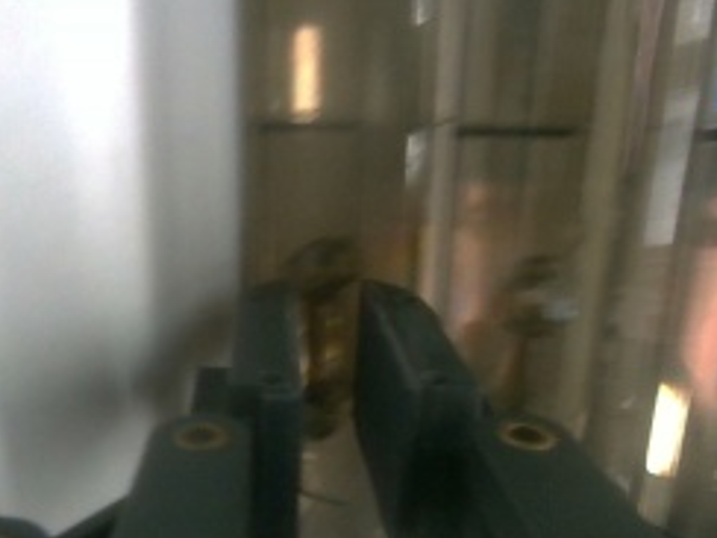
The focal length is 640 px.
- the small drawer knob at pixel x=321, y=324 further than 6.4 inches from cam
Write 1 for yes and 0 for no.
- 0
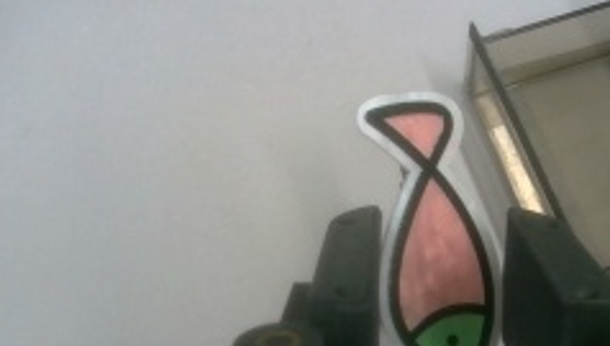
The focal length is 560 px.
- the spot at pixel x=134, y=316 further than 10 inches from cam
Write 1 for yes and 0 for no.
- 0
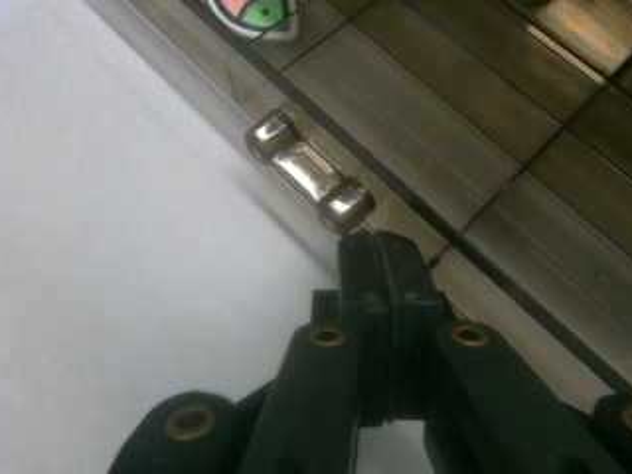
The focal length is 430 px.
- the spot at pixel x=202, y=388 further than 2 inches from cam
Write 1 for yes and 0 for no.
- 1
